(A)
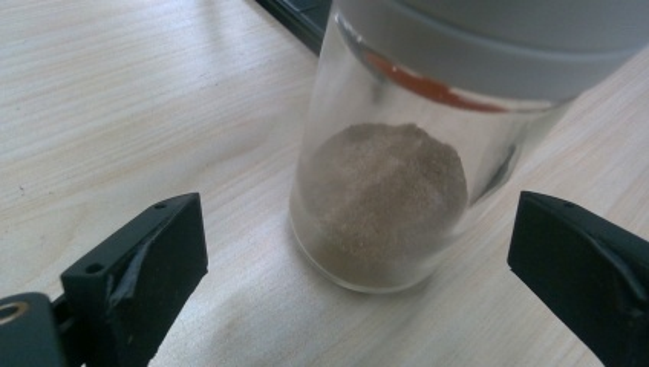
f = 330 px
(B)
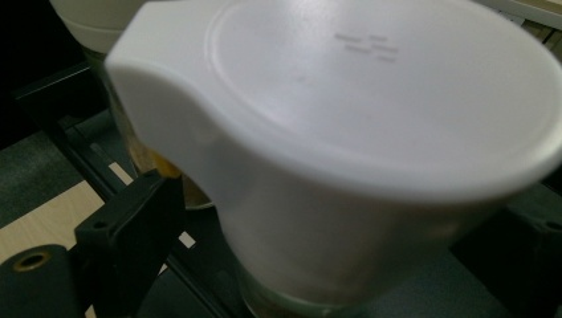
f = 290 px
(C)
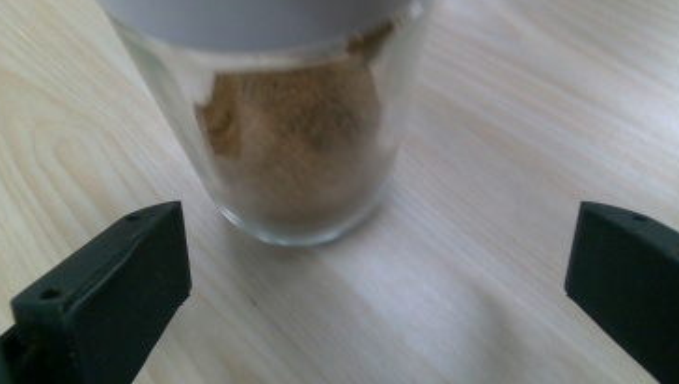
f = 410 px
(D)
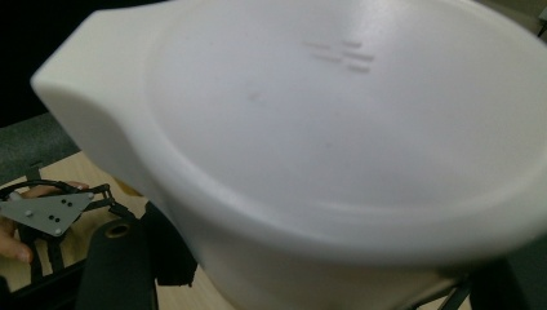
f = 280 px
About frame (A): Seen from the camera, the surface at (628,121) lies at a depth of 24 centimeters.
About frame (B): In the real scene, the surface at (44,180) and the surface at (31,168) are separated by 10 centimeters, point to point.
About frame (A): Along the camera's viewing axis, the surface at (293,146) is 19 centimeters out.
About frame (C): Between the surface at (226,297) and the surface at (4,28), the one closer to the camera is the surface at (226,297).
